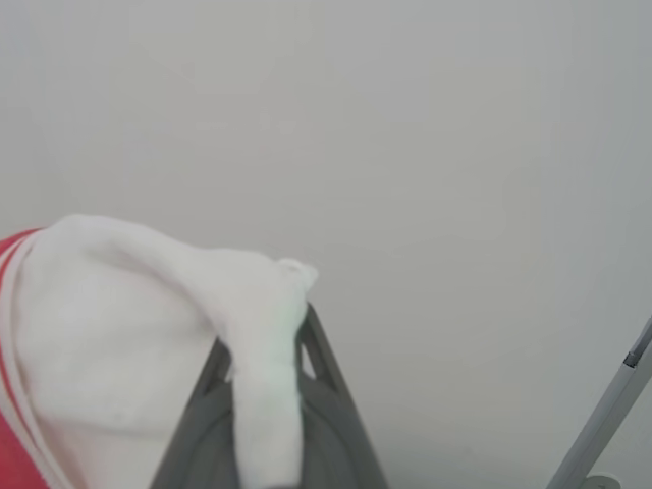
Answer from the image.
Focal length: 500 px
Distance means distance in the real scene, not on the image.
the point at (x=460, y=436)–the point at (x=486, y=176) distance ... 0.296 m
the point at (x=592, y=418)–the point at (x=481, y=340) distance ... 0.145 m
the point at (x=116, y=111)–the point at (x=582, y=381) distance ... 0.518 m
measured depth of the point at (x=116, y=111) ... 0.439 m
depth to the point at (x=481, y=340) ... 0.519 m
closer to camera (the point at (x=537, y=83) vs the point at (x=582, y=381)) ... the point at (x=537, y=83)
